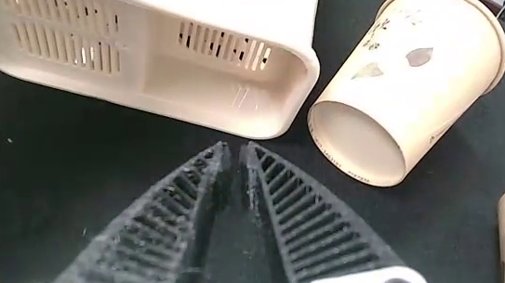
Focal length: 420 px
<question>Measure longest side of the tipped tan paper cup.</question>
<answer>107mm.</answer>
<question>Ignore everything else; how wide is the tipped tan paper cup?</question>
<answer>60mm.</answer>
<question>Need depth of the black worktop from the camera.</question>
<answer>187mm.</answer>
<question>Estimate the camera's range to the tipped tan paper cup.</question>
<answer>187mm.</answer>
